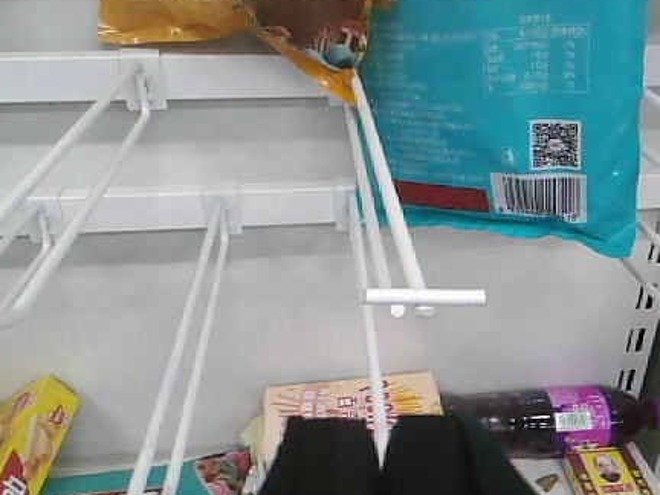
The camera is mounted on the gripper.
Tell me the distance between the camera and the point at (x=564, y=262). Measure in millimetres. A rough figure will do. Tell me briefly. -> Close to 633 mm.
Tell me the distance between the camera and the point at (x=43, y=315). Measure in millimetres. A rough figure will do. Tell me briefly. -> Close to 623 mm.
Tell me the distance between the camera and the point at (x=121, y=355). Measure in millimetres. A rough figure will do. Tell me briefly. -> Close to 646 mm.
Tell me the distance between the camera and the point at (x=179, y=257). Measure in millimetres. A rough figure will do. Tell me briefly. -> Close to 603 mm.
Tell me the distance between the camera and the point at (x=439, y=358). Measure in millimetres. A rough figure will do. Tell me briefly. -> Close to 668 mm.
